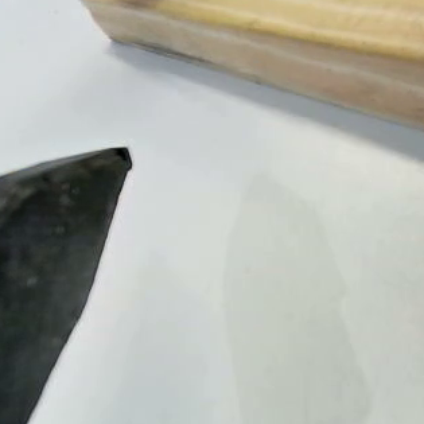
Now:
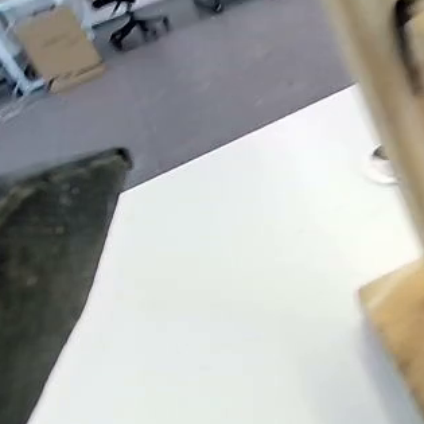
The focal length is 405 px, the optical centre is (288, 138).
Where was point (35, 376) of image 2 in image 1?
on the gripper
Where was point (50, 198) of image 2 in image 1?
on the gripper
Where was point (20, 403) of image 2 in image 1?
on the gripper
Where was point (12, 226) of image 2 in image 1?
on the gripper
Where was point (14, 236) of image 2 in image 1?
on the gripper
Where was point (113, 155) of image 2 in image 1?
on the gripper
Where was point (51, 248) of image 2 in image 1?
on the gripper
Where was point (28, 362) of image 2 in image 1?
on the gripper
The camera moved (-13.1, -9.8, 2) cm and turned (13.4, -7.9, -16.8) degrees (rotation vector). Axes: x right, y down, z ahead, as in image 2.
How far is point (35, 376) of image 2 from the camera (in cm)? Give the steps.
Same point in image 1: it moves with the camera, so can't triangulate
Estimated depth ~ 6.3 cm
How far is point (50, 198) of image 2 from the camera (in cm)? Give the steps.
Same point in image 1: it moves with the camera, so can't triangulate
Estimated depth ~ 6.7 cm
